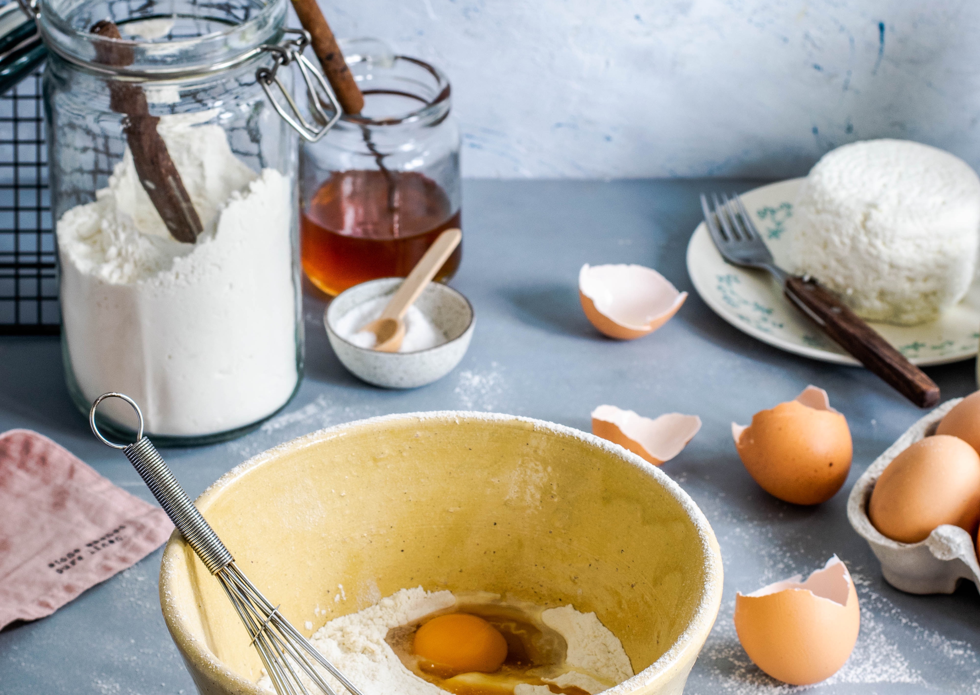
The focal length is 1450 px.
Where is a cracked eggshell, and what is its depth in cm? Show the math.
Location: (801, 625)
Opposite edges: (746, 653), (857, 596)
Size in the image = sqrt((857 - 746)^2 + (653 - 596)^2) = 125 px
Actual size: about 4.4 cm
Distance from the camera = focal length * actual size / size in the image = 1450 * 4.4 / 125 = 51.0 cm
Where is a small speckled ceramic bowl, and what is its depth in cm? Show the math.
Location: (404, 362)
Opposite edges: (331, 339), (472, 333)
Size in the image = sqrt((472 - 331)^2 + (339 - 333)^2) = 141 px
Actual size: about 6.4 cm
Distance from the camera = focal length * actual size / size in the image = 1450 * 6.4 / 141 = 65.8 cm
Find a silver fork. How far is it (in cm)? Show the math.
Location: (814, 301)
Opposite edges: (701, 203), (934, 404)
Size in the image = sqrt((934 - 701)^2 + (404 - 203)^2) = 308 px
Actual size: about 14.5 cm
Distance from the camera = focal length * actual size / size in the image = 1450 * 14.5 / 308 = 68.3 cm
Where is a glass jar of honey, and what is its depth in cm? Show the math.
Location: (382, 175)
Opposite edges: (345, 289), (414, 58)
Size in the image = sqrt((414 - 345)^2 + (289 - 58)^2) = 241 px
Actual size: about 11.8 cm
Distance from the camera = focal length * actual size / size in the image = 1450 * 11.8 / 241 = 71.0 cm
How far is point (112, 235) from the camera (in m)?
0.583
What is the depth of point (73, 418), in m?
0.638
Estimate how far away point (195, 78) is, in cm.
56.6
